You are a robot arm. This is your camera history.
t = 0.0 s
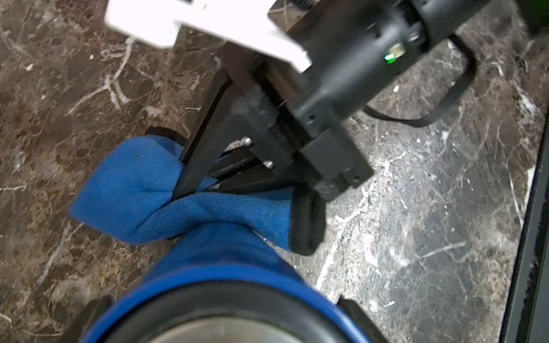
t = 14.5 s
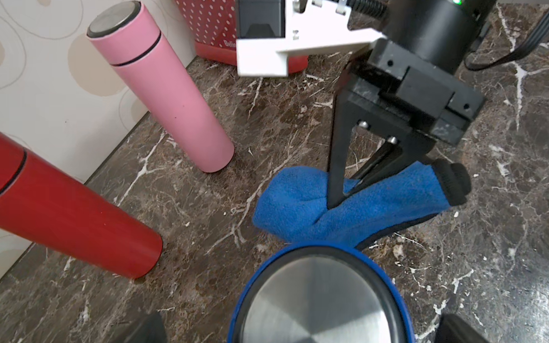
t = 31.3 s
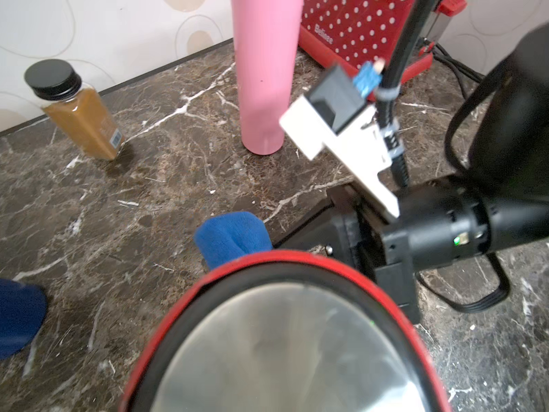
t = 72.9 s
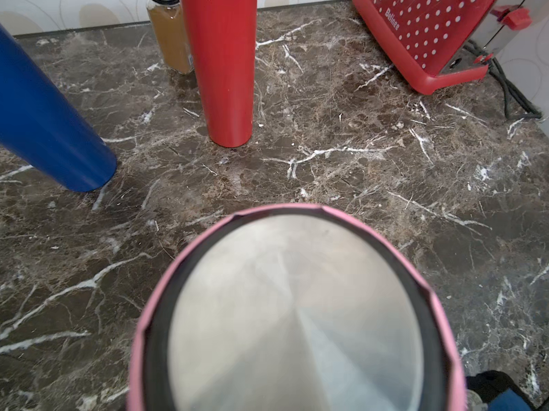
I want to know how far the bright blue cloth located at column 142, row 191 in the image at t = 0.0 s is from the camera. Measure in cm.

17.9 centimetres

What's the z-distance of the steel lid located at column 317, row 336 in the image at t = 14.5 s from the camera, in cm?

9.0 centimetres

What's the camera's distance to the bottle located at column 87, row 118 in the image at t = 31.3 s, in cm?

26.4 centimetres

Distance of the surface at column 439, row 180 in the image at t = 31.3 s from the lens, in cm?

16.1 centimetres

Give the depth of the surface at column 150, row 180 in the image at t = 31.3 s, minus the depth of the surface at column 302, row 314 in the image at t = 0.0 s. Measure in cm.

24.4 centimetres

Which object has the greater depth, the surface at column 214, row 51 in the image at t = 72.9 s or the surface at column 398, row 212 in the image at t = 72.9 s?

The surface at column 398, row 212 in the image at t = 72.9 s

